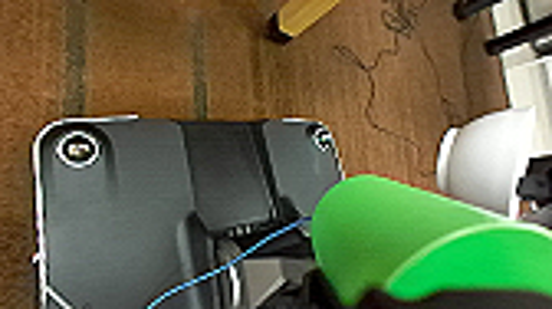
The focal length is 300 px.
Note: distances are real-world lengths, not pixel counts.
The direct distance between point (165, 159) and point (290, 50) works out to seven hundred eighty-one millimetres.
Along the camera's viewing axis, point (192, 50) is nine hundred fifteen millimetres out.
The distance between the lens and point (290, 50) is one thousand one hundred forty-five millimetres.
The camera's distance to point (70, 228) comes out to four hundred forty millimetres.
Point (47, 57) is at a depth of six hundred ninety-eight millimetres.
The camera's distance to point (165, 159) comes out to five hundred twenty-nine millimetres.
